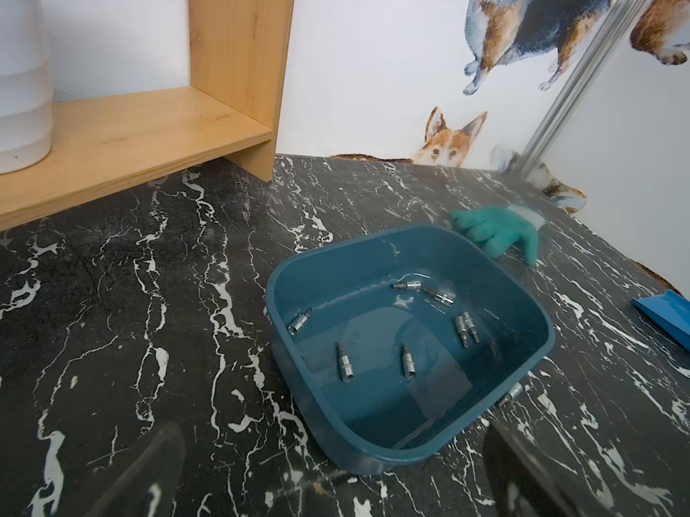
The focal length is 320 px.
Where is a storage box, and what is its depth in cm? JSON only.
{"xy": [383, 457], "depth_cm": 17.6}
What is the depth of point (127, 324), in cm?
26.0
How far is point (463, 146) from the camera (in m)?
0.709
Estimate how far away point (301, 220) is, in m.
0.422
